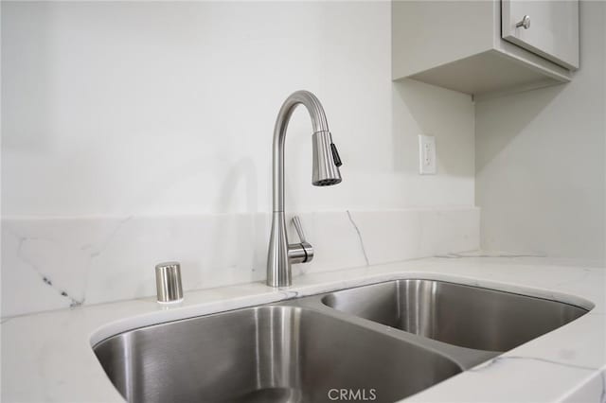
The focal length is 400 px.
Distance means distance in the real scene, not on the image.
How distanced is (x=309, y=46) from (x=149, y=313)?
73 cm

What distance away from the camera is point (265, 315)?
2.39 ft

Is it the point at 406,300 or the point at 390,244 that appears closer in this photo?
the point at 406,300

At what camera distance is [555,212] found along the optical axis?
1.25m

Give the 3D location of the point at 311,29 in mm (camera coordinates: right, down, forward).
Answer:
(21, -439, 1012)

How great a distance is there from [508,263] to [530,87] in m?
0.60

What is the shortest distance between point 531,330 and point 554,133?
0.76 metres

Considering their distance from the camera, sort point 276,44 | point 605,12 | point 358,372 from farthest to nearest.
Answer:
point 605,12 → point 276,44 → point 358,372

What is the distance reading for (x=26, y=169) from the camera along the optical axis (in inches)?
25.9

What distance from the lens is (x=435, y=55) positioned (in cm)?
109

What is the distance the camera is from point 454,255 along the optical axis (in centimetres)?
127

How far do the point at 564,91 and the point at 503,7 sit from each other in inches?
17.7

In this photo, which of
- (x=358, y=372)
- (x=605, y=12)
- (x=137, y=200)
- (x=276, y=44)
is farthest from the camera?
(x=605, y=12)

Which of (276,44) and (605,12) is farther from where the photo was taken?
(605,12)

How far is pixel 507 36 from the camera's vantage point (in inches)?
37.6

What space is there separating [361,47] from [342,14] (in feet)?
0.34

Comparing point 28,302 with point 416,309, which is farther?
point 416,309

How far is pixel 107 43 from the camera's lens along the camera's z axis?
73cm

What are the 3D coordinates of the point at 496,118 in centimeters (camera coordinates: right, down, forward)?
(69, -29, 140)

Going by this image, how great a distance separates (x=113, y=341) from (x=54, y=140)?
358 millimetres

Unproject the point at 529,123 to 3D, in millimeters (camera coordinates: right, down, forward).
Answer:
(752, -259, 1312)

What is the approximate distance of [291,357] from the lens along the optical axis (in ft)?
2.33

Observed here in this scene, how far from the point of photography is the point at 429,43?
1.10 meters
